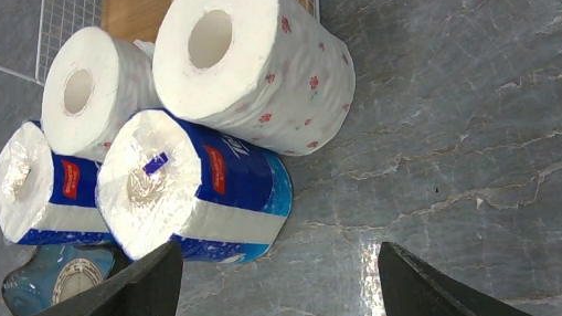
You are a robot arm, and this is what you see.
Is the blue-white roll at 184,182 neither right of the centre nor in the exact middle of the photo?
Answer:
Yes.
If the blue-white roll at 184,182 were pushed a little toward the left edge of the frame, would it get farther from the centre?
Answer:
Yes.
